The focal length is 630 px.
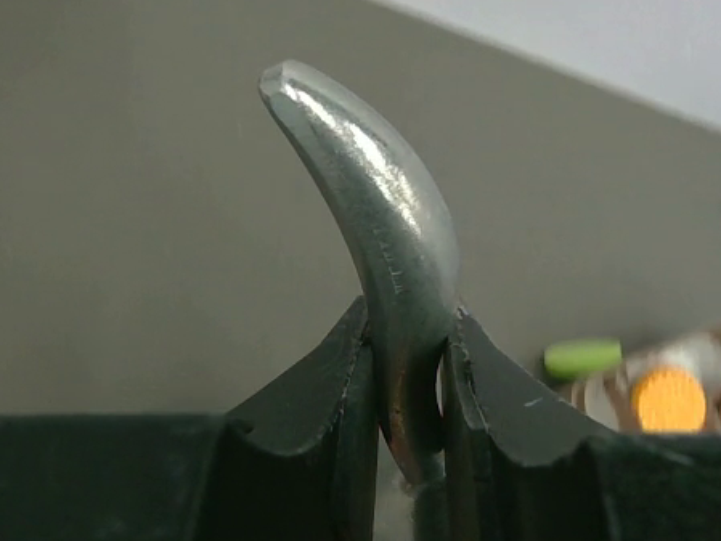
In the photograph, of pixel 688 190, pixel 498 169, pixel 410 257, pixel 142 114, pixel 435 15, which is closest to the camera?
pixel 410 257

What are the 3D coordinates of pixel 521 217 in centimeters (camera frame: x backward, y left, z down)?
(-43.5, -11.4, -3.7)

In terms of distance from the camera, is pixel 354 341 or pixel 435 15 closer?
pixel 354 341

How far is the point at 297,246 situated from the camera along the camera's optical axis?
345 mm

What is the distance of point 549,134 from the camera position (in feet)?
1.653

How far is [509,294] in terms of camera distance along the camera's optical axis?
0.395 m

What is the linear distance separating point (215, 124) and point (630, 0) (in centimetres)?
37.3

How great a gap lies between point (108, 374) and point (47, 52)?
182mm

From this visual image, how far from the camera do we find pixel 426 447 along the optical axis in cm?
12.1

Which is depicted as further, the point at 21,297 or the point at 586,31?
the point at 586,31

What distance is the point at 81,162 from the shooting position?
0.315 m

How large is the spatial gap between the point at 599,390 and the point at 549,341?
0.055 metres

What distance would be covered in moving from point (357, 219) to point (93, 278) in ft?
0.749

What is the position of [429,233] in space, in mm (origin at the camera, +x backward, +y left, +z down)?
(-98, -11, -6)

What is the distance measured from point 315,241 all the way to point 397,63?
185 mm

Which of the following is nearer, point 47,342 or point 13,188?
point 47,342

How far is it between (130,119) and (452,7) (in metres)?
0.292

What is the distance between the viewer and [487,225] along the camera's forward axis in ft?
1.366

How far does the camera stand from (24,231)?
287mm

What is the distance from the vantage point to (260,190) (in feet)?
1.156

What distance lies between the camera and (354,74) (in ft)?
1.423

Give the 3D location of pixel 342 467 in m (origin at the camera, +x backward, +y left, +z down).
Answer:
(-0.068, 0.002, 0.021)

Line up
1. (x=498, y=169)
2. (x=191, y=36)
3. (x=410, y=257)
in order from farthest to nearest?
1. (x=498, y=169)
2. (x=191, y=36)
3. (x=410, y=257)
